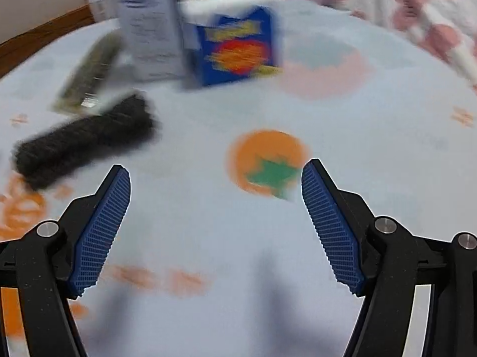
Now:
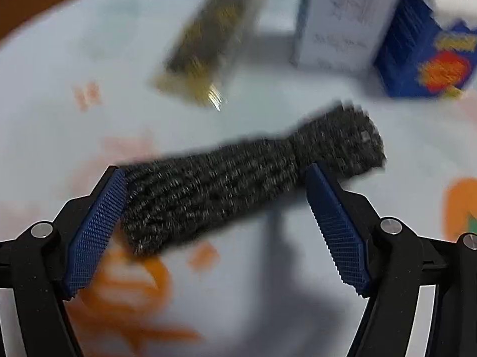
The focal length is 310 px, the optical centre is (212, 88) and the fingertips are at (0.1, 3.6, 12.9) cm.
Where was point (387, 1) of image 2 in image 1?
[170, 21]
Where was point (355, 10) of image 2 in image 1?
[153, 34]
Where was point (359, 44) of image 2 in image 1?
[170, 55]
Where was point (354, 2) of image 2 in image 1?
[150, 29]
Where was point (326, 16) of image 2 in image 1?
[137, 43]
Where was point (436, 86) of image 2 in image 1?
[241, 68]
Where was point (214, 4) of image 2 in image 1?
[92, 53]
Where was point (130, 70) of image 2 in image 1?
[42, 102]
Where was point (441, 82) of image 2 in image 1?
[244, 65]
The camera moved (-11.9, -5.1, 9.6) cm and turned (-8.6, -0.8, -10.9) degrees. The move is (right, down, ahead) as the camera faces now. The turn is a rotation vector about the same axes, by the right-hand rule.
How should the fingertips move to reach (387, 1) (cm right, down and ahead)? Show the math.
Match in image 1: (170, 21)
Lens distortion: too large to triangulate
Estimated depth ≈ 15.4 cm
Right of the camera ≈ 10.2 cm
Down from the camera ≈ -5.0 cm
Offset = (right, down, depth) − fingertips = (10.2, -5.0, 15.4) − (0.1, 3.6, 12.9) = (10.1, -8.6, 2.5) cm
If I closed now, would that point be between the fingertips? no
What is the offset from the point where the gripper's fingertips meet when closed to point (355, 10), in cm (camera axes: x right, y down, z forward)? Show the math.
Match in image 1: (153, 34)
Lens distortion: too large to triangulate
Estimated depth ≈ 16.3 cm
Right of the camera ≈ 8.3 cm
Down from the camera ≈ -4.5 cm
Offset = (right, down, depth) − fingertips = (8.3, -4.5, 16.3) − (0.1, 3.6, 12.9) = (8.2, -8.1, 3.4) cm
If I closed now, would that point be between the fingertips? no
